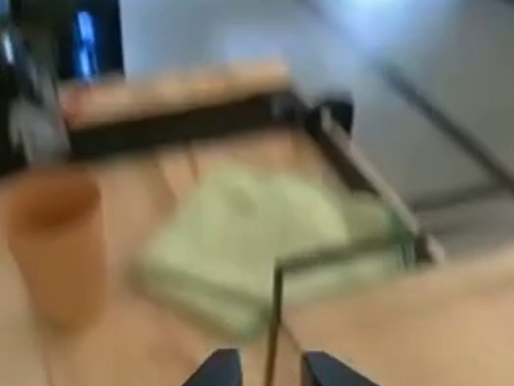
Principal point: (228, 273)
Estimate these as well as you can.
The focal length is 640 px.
(1) position of the light-orange cup wrt camera, x right, y down, z forward, units centimetres?
Solution: (-13.0, -2.5, 49.5)
